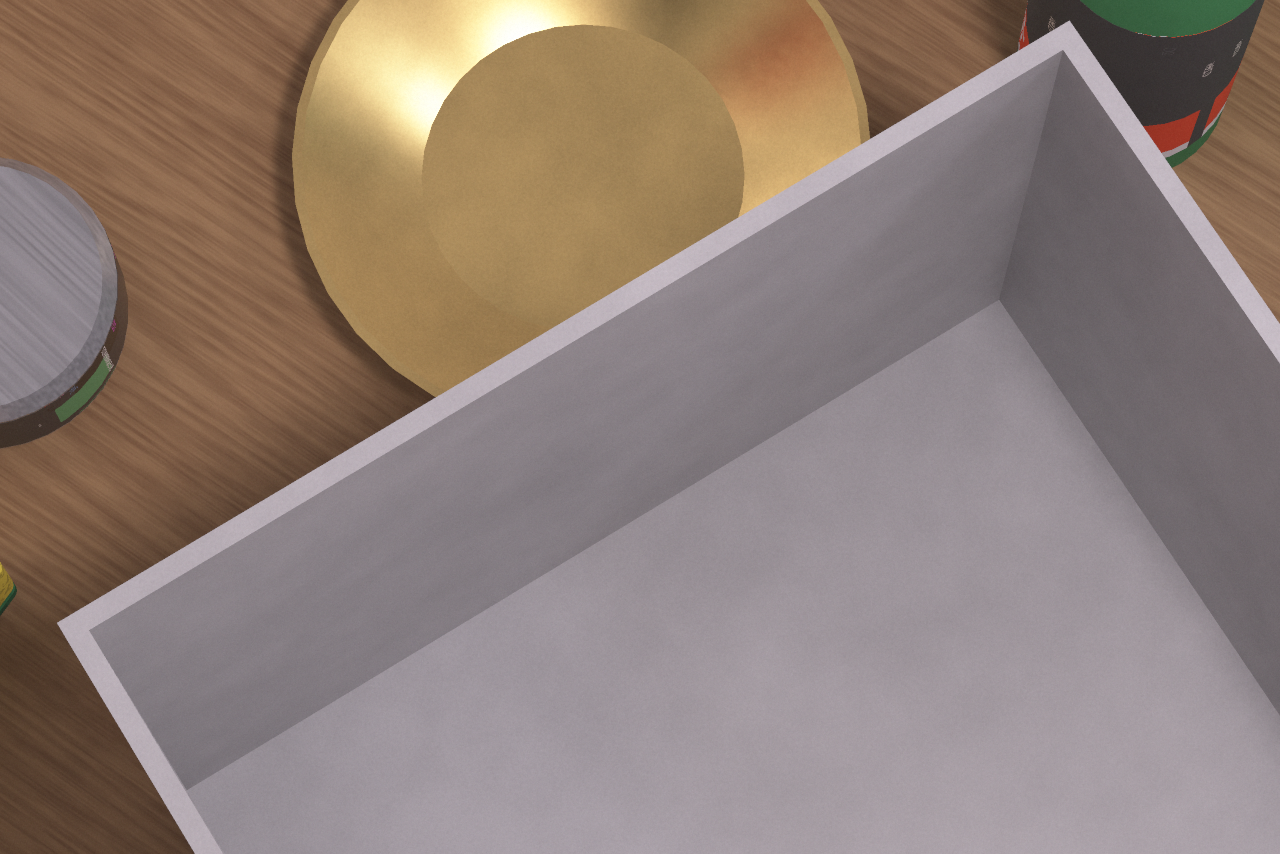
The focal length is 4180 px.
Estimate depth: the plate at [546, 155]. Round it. 4 feet.
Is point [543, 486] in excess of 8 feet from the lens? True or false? False.
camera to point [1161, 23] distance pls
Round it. 4 feet.
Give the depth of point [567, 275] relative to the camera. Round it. 4 feet.
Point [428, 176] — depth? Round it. 4 feet.
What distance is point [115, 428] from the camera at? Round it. 4 feet.
